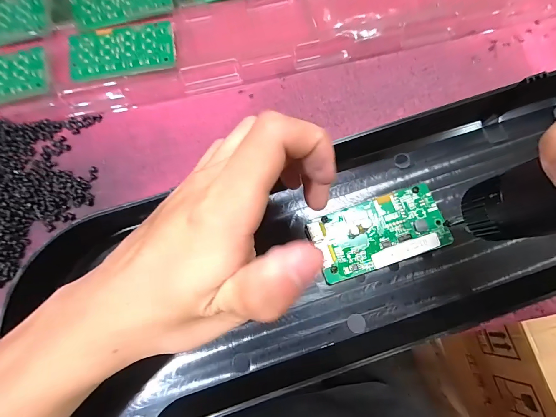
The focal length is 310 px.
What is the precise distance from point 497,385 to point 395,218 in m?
0.49

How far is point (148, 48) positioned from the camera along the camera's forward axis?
0.28 meters

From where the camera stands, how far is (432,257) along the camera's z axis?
0.729 feet

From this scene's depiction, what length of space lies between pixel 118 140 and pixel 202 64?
3.93 inches

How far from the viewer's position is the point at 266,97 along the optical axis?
27.3 cm

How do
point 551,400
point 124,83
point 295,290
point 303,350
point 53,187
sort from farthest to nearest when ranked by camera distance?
point 551,400 → point 124,83 → point 53,187 → point 303,350 → point 295,290

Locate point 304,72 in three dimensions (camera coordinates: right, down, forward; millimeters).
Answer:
(24, -123, 279)

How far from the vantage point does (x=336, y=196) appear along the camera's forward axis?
23.8cm

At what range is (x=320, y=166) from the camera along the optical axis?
13.5 cm

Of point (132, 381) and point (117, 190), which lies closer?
point (132, 381)

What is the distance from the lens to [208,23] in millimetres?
291

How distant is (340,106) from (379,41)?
0.08 m

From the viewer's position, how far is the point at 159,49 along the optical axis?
0.28 m

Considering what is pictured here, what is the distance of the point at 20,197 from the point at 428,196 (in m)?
0.31

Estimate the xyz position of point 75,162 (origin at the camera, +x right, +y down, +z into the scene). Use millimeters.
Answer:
(-166, -38, 254)

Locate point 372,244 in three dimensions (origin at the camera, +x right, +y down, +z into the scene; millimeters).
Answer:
(67, 26, 221)

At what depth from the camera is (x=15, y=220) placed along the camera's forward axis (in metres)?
0.23

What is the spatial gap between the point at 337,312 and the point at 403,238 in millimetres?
70

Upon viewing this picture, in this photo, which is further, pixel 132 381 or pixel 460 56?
pixel 460 56

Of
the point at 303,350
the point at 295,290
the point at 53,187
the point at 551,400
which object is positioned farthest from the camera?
the point at 551,400

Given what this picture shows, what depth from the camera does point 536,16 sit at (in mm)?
290

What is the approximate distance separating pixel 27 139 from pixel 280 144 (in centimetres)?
25.1

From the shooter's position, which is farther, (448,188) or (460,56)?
(460,56)
